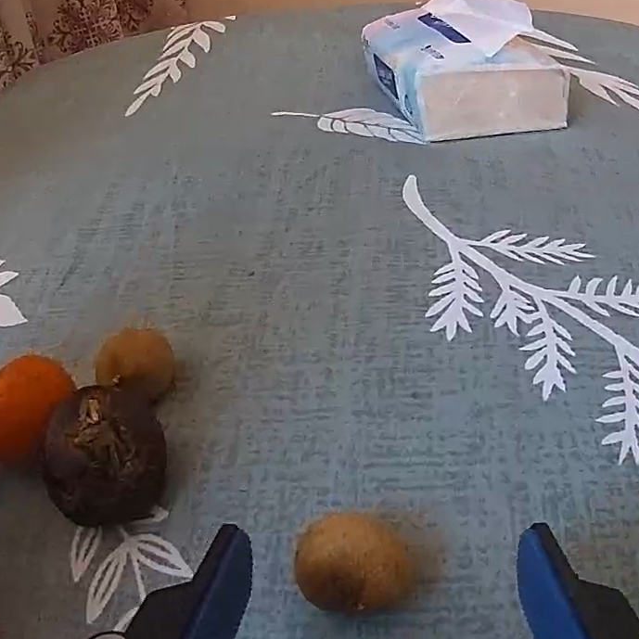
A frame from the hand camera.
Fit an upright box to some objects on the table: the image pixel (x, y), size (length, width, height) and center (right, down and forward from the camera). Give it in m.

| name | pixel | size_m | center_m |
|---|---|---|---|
| brown potato | [344, 561] | [0.027, 0.022, 0.021] | [0.008, 0.059, 0.127] |

